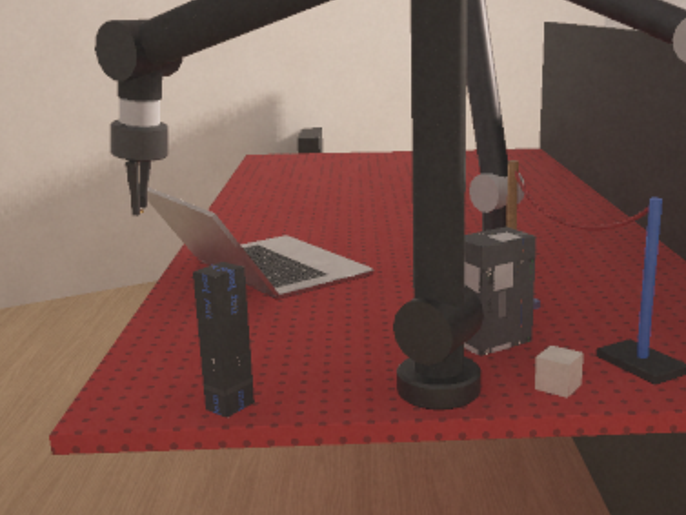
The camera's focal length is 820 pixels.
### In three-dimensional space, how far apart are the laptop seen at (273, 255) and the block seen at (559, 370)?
Approx. 760 millimeters

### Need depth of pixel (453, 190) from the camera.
Approx. 980 millimeters

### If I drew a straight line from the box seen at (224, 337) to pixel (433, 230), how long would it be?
Approx. 288 millimeters

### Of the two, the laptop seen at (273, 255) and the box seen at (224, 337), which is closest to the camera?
The box

